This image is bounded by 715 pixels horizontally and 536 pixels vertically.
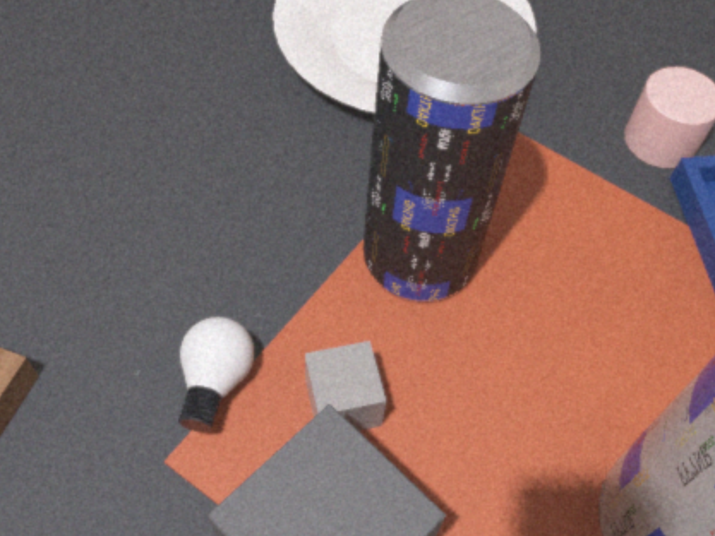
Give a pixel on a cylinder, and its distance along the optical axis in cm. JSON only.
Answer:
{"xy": [672, 117], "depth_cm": 39.0}

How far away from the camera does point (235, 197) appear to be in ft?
1.30

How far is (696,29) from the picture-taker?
0.47m

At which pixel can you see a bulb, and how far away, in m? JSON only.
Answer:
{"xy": [211, 369], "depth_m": 0.320}

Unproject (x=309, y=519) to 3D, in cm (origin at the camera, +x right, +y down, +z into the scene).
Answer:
(-1.5, 8.0, 26.2)

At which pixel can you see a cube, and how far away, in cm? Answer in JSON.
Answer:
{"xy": [347, 384], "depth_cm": 31.7}

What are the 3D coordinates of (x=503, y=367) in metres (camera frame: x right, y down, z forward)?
(0.063, 0.043, 0.352)

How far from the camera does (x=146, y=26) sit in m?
0.46

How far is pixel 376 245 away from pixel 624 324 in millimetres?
119

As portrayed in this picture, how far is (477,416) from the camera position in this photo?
340 mm

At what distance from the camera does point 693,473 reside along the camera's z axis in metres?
0.24

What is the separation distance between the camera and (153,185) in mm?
399

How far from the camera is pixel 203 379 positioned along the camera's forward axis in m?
0.32

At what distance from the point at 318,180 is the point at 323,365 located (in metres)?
0.12

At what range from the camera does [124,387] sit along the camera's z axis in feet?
1.13
